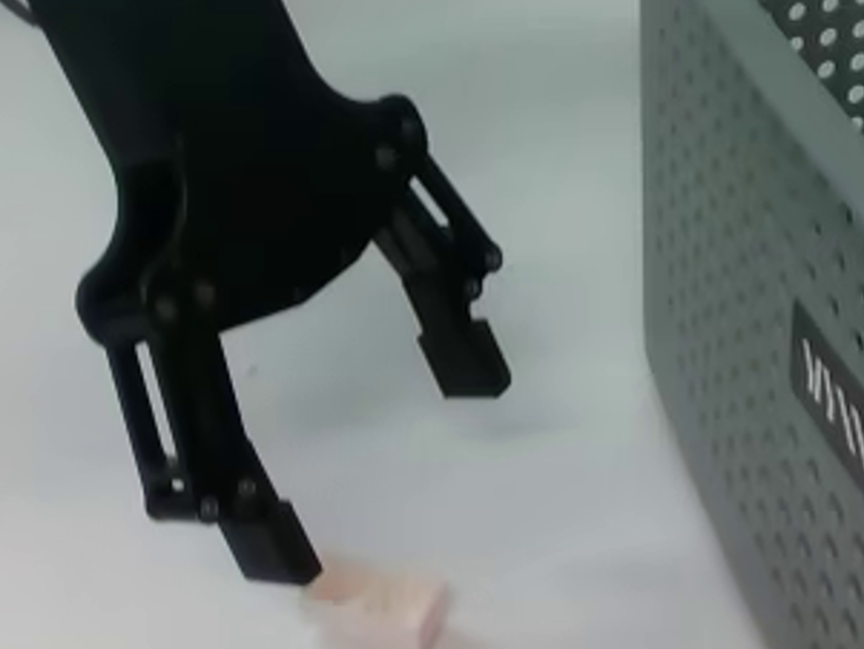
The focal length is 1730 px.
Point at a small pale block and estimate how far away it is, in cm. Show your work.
Location: (374, 610)
Edges: (302, 593), (442, 624)
Apparent span = √((442 - 302)² + (624 - 593)²) = 143 px
Actual span ≈ 3.5 cm
Depth = focal length · actual span / apparent span = 1730 · 3.5 / 143 = 42.3 cm
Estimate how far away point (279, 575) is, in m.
0.384
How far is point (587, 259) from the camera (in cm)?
52.7
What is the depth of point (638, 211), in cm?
54.5
